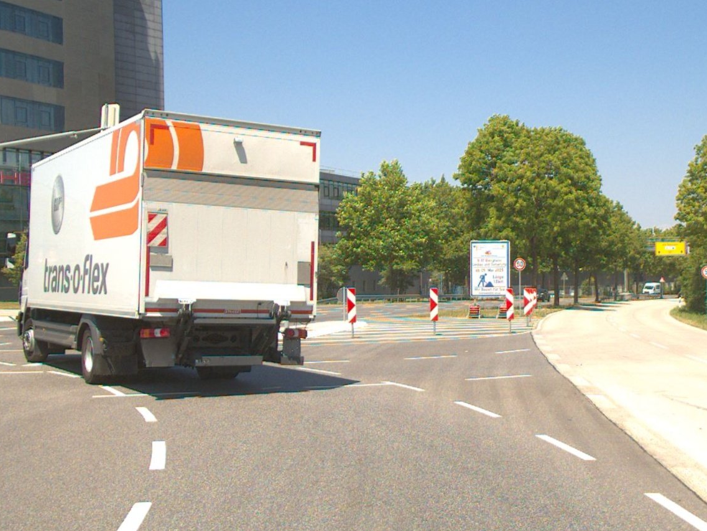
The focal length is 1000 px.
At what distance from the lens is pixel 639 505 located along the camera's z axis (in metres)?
6.84

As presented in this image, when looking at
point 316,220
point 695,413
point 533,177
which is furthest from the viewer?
point 533,177

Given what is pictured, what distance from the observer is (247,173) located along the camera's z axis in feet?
44.2

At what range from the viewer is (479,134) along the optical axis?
72750 mm

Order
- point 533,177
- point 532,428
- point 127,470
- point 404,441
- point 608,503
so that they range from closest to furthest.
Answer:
point 608,503
point 127,470
point 404,441
point 532,428
point 533,177

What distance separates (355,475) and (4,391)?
8.44m

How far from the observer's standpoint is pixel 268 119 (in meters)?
13.7

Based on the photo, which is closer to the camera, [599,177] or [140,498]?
[140,498]

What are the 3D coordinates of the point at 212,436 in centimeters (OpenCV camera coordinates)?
(-139, 162, 1006)

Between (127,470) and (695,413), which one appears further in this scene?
(695,413)

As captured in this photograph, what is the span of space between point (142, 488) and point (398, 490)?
1920mm

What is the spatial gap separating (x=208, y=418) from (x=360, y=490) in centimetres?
450

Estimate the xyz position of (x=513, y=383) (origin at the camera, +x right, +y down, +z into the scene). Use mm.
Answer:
(2555, 1782, 15817)

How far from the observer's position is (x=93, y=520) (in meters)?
6.61

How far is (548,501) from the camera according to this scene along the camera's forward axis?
7.02 meters

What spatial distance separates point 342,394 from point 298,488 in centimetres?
655

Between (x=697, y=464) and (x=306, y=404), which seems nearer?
(x=697, y=464)

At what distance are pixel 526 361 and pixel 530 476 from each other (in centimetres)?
1290

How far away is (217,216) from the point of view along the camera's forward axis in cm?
1325

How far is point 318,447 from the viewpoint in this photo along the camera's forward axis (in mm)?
9375

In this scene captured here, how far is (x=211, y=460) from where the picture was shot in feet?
28.5

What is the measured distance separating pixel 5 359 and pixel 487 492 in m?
15.3

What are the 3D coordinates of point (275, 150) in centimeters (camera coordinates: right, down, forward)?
(-104, -148, 1368)
